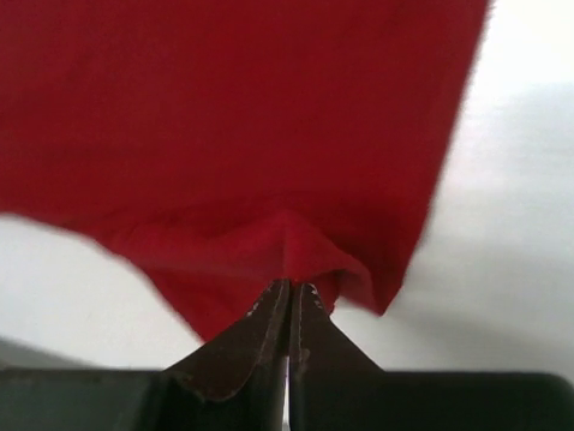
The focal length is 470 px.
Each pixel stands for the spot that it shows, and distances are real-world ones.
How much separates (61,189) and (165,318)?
0.108 meters

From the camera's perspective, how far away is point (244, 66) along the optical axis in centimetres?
24.0

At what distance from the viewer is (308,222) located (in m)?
0.240

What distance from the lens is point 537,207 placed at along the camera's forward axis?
189 millimetres

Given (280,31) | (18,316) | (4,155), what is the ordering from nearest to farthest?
(280,31)
(4,155)
(18,316)

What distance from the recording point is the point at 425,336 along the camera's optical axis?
221 mm

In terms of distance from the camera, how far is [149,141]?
0.890 feet

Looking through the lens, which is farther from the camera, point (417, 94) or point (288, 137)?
point (288, 137)

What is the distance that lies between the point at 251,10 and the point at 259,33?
0.011 metres

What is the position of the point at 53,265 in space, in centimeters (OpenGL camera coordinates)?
(-16.5, -3.6, -33.8)

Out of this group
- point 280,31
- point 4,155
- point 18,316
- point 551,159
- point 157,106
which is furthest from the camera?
point 18,316

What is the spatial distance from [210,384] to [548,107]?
0.619 feet

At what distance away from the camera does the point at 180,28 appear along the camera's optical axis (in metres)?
0.251

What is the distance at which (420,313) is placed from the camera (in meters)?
0.220

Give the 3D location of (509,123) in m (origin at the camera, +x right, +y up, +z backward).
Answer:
(0.091, 0.038, -0.189)

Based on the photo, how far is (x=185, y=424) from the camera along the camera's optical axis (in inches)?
1.55

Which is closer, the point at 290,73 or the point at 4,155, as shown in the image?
the point at 290,73

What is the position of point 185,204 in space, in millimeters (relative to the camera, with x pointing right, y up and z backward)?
(-57, 6, -272)

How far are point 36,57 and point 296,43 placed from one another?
0.596 ft

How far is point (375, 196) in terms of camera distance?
22.4 cm

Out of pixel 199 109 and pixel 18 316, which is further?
pixel 18 316

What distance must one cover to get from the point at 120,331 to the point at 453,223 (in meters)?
0.230

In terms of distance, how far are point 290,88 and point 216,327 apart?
14.1 centimetres
